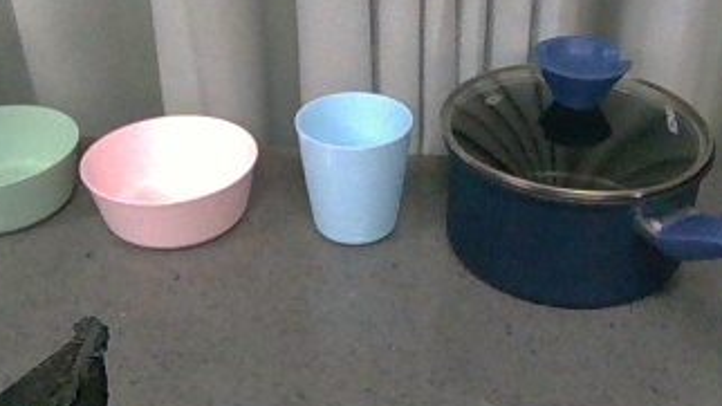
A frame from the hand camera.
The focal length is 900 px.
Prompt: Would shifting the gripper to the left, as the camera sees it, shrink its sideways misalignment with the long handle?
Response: no

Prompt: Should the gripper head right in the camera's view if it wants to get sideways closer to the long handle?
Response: yes

